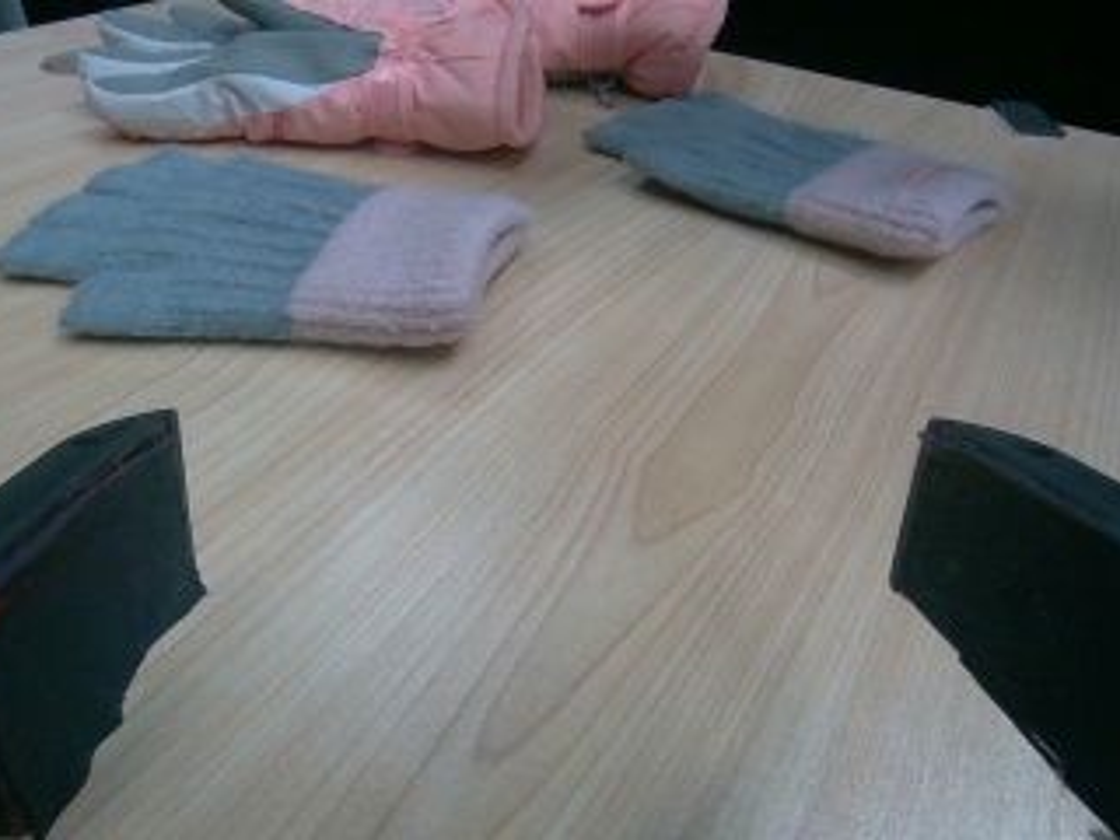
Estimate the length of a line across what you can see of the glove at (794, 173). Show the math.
Real span ≈ 15.0 cm
Edges: (608, 121), (981, 227)
Span in the image = √((981 - 608)² + (227 - 121)²) = 388 px
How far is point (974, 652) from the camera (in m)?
0.077
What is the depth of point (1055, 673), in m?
0.068
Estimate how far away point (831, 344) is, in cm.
22.4
